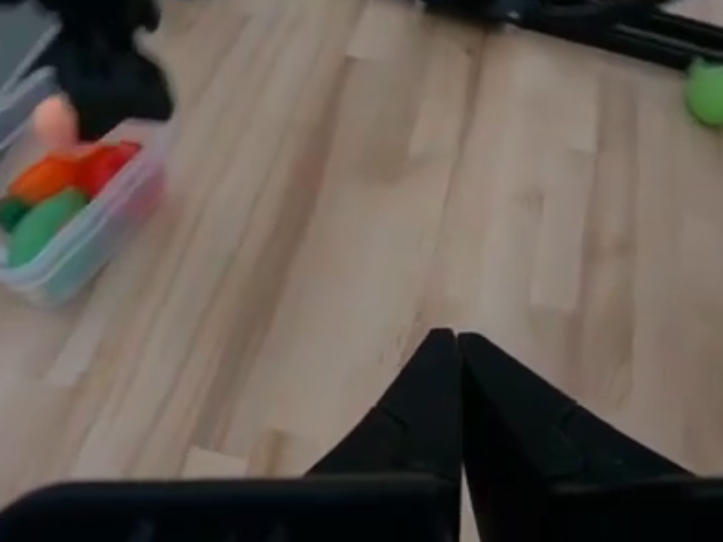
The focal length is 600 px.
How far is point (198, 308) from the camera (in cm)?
47.6
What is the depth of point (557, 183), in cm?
59.0
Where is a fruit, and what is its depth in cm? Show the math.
Pixel: (28, 235)
Endpoints: (7, 258), (75, 190)
Apparent span = sqrt((75 - 7)**2 + (258 - 190)**2) = 96 px
Real span ~ 7.2 cm
Distance = focal length * real span / apparent span = 600 * 7.2 / 96 = 45.0 cm
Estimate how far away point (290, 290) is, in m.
0.496
